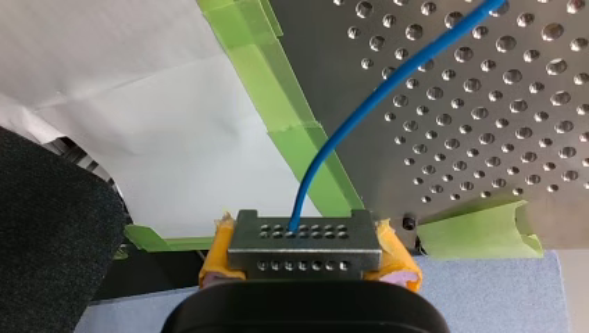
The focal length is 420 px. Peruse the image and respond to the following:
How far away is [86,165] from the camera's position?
489 mm

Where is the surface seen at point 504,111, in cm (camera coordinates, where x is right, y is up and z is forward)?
(11.8, 3.8, 23.9)

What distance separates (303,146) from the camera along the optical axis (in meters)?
0.308

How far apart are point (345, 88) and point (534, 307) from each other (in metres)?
0.272

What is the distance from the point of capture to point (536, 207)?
285 millimetres

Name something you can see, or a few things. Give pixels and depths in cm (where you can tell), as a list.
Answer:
- cable (389,86)
- green tape (278,77): 26.7 cm
- blue-grey sheet (488,292): 37.1 cm

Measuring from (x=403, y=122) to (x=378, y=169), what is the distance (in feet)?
0.162

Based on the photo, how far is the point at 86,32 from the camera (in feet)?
0.998

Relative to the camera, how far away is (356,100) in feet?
0.865

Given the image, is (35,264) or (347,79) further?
(35,264)

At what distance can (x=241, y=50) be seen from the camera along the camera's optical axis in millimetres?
261

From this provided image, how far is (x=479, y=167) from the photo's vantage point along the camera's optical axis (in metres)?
0.274

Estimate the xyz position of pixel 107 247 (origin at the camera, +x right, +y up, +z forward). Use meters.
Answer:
(-0.209, -0.077, 0.465)

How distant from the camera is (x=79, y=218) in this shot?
1.500 feet

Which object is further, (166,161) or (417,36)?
(166,161)

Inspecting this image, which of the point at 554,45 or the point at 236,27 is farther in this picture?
the point at 236,27

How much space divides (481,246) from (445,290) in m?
0.090
